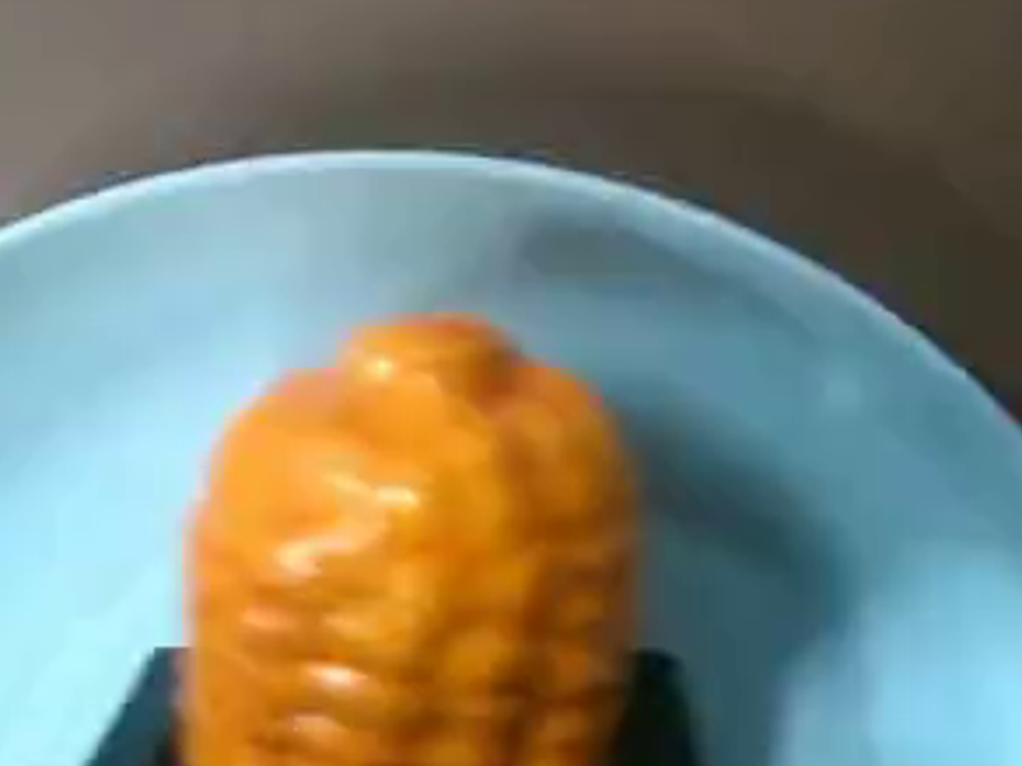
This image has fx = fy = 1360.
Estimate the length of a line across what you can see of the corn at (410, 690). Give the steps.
Real span ≈ 4.1 cm
Edges: (183, 690), (624, 690)
Apparent span = 624 − 183 = 441 px
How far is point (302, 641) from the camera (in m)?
0.117
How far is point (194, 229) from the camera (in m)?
0.142
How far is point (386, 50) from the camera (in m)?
0.151
